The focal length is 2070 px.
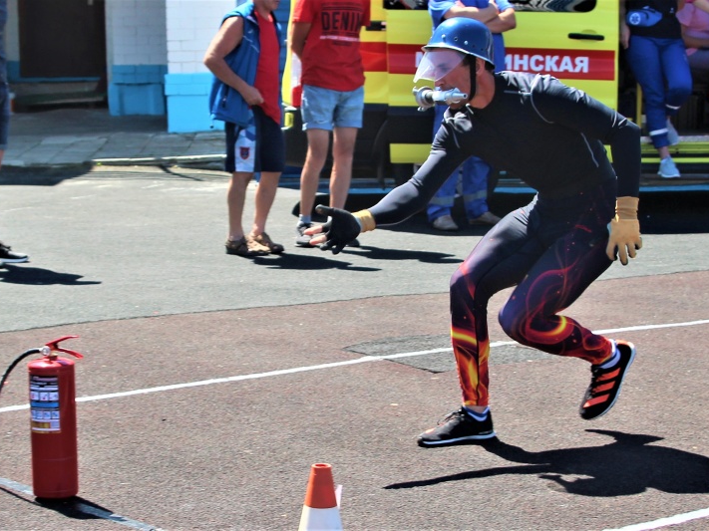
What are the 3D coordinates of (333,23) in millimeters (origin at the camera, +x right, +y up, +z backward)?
(-162, 1869, -15969)

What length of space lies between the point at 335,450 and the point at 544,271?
3.85 feet

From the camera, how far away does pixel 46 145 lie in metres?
26.7

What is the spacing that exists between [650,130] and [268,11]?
4.39 m

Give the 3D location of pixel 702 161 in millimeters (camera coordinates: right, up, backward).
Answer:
(3169, 944, -18825)

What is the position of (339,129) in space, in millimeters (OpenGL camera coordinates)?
(-117, 1071, -16234)

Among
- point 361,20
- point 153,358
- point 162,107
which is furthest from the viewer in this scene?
point 162,107

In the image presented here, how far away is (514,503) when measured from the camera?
294 inches

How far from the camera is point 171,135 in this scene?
93.1 ft

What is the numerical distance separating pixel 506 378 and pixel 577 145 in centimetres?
196

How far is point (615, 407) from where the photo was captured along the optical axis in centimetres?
955

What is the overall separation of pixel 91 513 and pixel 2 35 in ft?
26.1

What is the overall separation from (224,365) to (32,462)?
3.23m

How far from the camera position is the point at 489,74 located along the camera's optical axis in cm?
862

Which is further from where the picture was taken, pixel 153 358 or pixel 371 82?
pixel 371 82

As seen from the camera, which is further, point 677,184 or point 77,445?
point 677,184

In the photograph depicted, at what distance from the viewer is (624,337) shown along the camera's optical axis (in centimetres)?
1174

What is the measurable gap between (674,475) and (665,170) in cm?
1068

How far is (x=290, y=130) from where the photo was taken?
717 inches

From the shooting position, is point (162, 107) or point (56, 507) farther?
point (162, 107)

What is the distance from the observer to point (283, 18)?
86.9 feet

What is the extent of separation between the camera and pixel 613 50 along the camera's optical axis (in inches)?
692

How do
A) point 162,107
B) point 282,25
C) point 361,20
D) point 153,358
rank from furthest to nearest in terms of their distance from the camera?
point 162,107 → point 282,25 → point 361,20 → point 153,358
